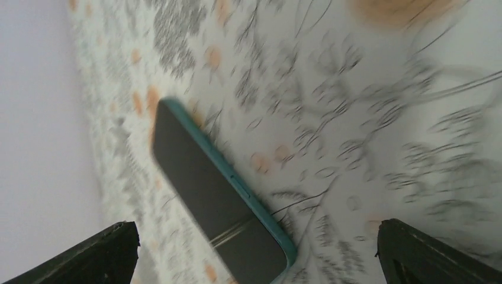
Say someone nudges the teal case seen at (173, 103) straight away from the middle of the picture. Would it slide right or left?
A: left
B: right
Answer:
A
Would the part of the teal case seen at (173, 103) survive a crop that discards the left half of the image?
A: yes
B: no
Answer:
B
